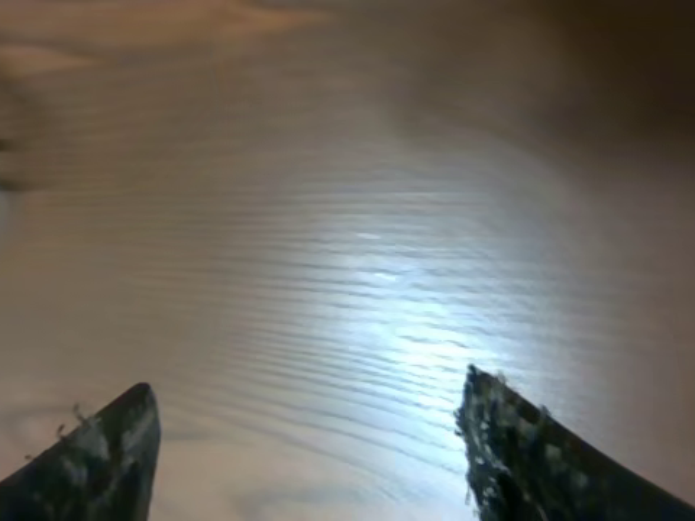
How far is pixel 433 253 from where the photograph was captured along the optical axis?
0.527 ft

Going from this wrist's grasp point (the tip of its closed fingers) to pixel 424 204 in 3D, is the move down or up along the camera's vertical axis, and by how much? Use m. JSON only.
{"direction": "up", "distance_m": 0.052}

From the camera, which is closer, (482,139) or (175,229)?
(482,139)

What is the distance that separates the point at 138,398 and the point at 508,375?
126 mm

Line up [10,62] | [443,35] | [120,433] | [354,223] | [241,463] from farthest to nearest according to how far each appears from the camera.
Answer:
[241,463] → [10,62] → [354,223] → [443,35] → [120,433]

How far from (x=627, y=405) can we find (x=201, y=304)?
0.530ft

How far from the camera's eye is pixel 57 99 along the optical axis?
0.626ft

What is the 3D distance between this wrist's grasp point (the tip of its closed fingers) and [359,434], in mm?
113

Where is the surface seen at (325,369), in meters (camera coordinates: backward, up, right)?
(-0.193, -0.045, -0.010)

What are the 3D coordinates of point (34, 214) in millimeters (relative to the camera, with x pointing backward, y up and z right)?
(-221, 23, -158)

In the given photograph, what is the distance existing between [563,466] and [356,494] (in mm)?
168

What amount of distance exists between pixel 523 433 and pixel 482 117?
9.6 cm

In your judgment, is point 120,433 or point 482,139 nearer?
point 120,433

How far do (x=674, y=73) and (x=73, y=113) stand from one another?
0.21 metres

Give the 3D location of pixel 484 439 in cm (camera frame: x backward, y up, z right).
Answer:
(-8.9, -3.3, 2.5)

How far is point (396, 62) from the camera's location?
14.3cm

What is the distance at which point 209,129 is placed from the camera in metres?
0.17

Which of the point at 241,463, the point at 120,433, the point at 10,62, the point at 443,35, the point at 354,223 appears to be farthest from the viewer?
the point at 241,463

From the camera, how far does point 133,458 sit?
80mm

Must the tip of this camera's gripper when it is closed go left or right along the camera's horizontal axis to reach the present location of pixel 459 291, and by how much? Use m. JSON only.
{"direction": "right", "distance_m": 0.047}

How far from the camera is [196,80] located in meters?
0.17

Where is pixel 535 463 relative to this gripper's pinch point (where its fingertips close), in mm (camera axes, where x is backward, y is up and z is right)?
(23, 5, 38)

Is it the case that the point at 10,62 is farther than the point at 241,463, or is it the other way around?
the point at 241,463

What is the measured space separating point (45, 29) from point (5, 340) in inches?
7.61

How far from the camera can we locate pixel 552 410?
0.17 m

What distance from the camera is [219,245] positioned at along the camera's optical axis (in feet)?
0.62

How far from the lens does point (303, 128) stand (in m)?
0.16
